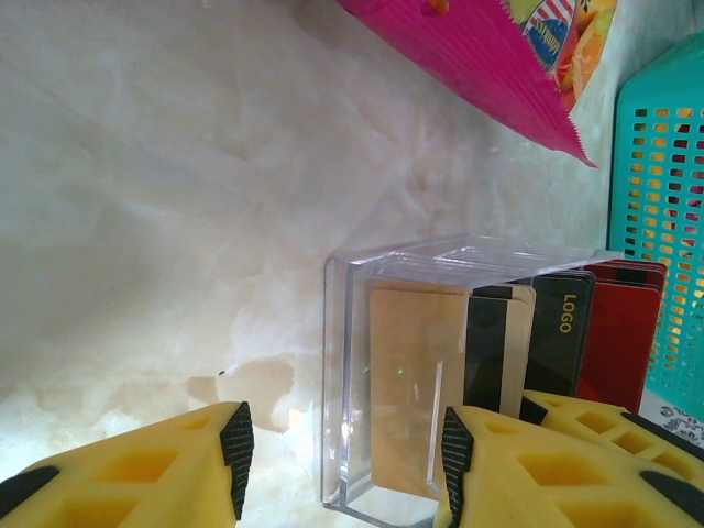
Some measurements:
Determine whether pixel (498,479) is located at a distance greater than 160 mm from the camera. No
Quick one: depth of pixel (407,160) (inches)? It's roughly 6.8 in from the lens.
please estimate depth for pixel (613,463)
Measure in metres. That's 0.065 m.
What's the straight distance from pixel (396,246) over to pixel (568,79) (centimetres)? Straight line: 9.8 cm.
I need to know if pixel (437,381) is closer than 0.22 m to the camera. Yes
